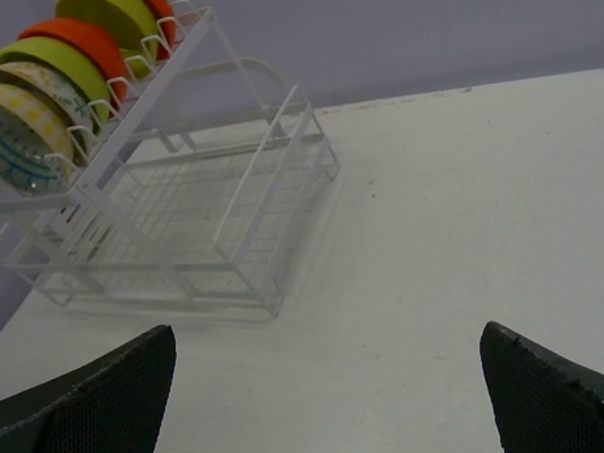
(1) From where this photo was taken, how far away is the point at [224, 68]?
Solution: The z-distance from the camera to the point at [224, 68] is 70.7 cm.
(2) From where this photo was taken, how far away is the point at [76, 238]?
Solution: The z-distance from the camera to the point at [76, 238] is 82.9 cm.
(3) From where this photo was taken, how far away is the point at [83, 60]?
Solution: The z-distance from the camera to the point at [83, 60] is 51.0 cm.
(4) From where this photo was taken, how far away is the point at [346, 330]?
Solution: The z-distance from the camera to the point at [346, 330] is 53.2 cm.
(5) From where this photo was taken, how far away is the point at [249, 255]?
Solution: The z-distance from the camera to the point at [249, 255] is 67.5 cm.
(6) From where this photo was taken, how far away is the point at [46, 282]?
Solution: The z-distance from the camera to the point at [46, 282] is 84.7 cm.
